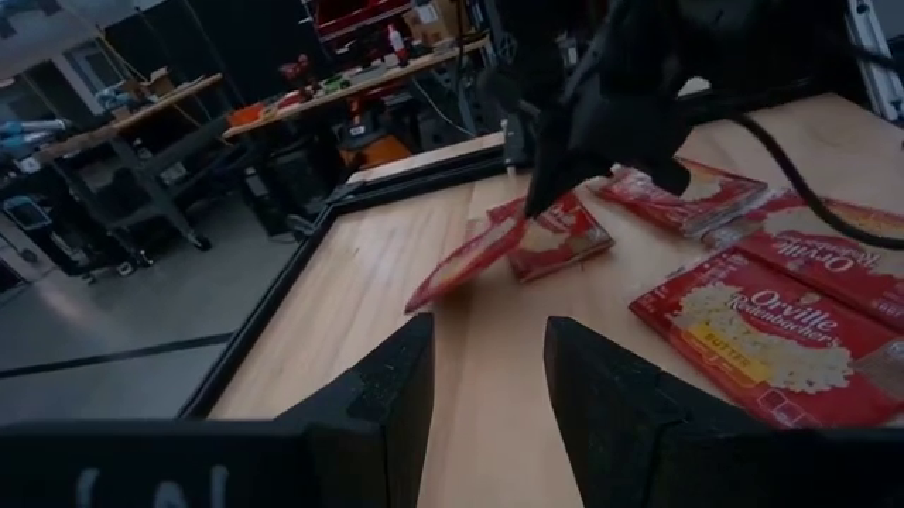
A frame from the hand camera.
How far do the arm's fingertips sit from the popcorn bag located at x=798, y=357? 27.5cm
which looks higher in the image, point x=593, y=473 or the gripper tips The gripper tips
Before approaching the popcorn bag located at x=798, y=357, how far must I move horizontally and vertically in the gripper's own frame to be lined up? Right by 20.6cm / down by 10.1cm
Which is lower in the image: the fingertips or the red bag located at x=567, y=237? The fingertips
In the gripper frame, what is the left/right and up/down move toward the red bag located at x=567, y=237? Right by 10.7cm / down by 8.9cm
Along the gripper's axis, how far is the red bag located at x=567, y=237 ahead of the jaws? 36.6cm
